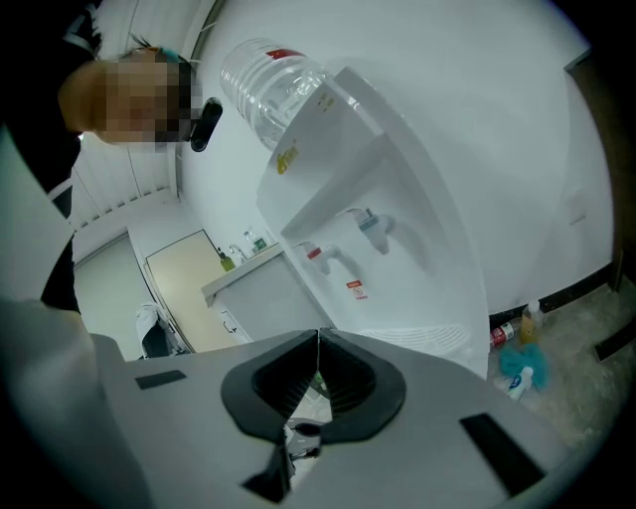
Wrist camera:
Depth reading at the spot at pixel column 235, row 284, in cm? Return JSON. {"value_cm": 61.5}
Depth reading at the spot at pixel column 286, row 222, in cm? Return JSON. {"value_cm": 26.8}
Depth reading at the spot at pixel column 299, row 206, in cm? Return JSON. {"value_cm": 23.2}
Depth reading at the spot at pixel column 225, row 171, in cm? Return JSON. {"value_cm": 91.5}
Depth reading at the spot at pixel column 192, row 232, in cm? Return JSON. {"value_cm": 171.7}
